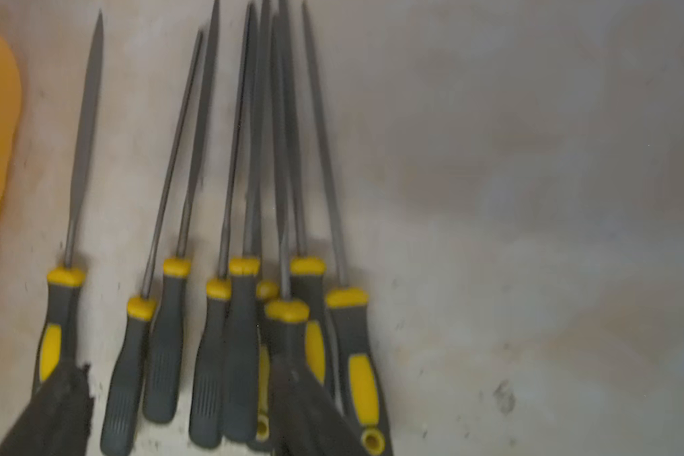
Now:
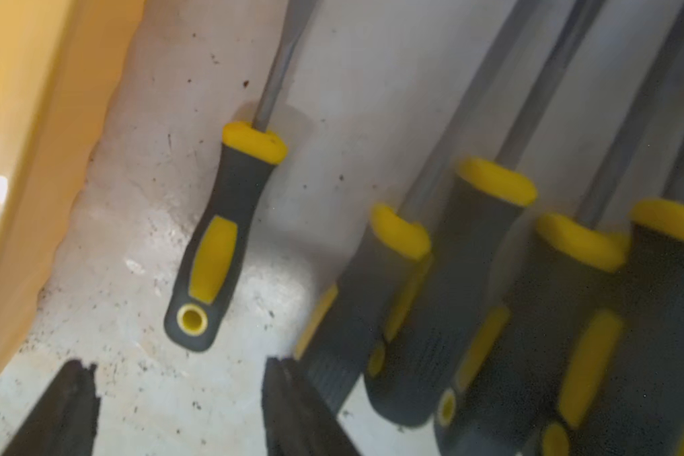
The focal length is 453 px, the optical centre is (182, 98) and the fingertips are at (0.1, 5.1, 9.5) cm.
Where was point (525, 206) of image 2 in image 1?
[186, 277]
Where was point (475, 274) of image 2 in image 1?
[173, 319]
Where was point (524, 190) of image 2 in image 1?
[183, 268]
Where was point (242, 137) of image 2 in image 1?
[55, 275]
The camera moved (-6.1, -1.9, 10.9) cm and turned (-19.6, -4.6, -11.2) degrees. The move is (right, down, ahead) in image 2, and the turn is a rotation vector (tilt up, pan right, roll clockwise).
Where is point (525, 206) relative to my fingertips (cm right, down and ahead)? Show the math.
Same point in image 1: (186, 277)
Lens distortion: small
Without the rotation = (186, 277) rotated by (19.6, 4.6, 11.2) degrees = (203, 116)
Shift in x = 203 - 525 = -322 px
Pixels from centre = 203 - 182 = 21 px
Depth = (focal length × move right - pixels from centre × move ahead) / shift = (453 × (-6.1) - 21 × 10.9) / (-322) = (-2763.3 - 228.9) / (-322) = -2992.2 / (-322) = 9.3 cm
Right of the camera = (x - centre x) × depth / focal length = (525 - 182) × 9.3 / 453 = 7.0 cm
Down from the camera = (y - centre y) × depth / focal length = (206 - 98) × 9.3 / 453 = 2.2 cm
Offset = (right, down, depth) - fingertips = (7.0, 2.2, 9.3) - (0.1, 5.1, 9.5) = (6.9, -2.9, -0.2) cm
Would the fingertips close on that exact spot? no
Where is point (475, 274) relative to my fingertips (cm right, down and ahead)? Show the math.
Same point in image 1: (173, 319)
Lens distortion: small
Without the rotation = (173, 319) rotated by (19.6, 4.6, 11.2) degrees = (184, 148)
Shift in x = 184 - 475 = -291 px
Pixels from centre = 184 - 182 = 2 px
Depth = (focal length × move right - pixels from centre × move ahead) / shift = (453 × (-6.1) - 2 × 10.9) / (-291) = (-2763.3 - 21.8) / (-291) = -2785.1 / (-291) = 9.6 cm
Right of the camera ≈ 6.2 cm
Down from the camera ≈ 3.4 cm
Offset = (right, down, depth) - fingertips = (6.2, 3.4, 9.6) - (0.1, 5.1, 9.5) = (6.1, -1.7, 0.1) cm
Would the fingertips close on that exact spot? no
